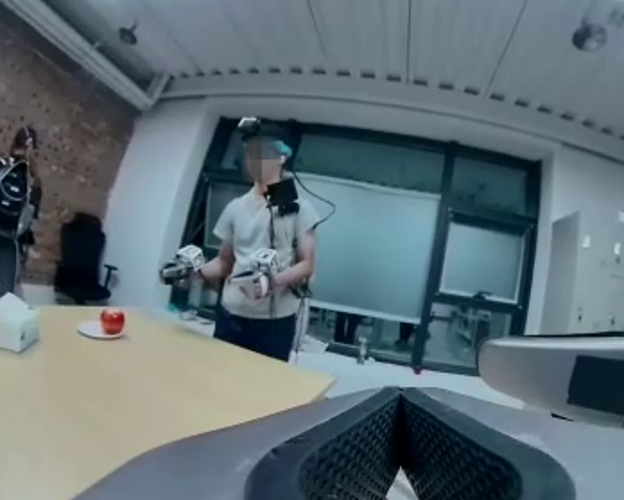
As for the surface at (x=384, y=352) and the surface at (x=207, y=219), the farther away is the surface at (x=207, y=219).
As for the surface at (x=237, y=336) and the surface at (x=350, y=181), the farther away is the surface at (x=350, y=181).
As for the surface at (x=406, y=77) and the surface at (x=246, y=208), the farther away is the surface at (x=406, y=77).
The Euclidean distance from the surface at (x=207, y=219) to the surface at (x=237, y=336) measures 206cm.
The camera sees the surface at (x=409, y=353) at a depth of 219cm.
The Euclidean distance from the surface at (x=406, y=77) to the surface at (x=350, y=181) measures 108cm.
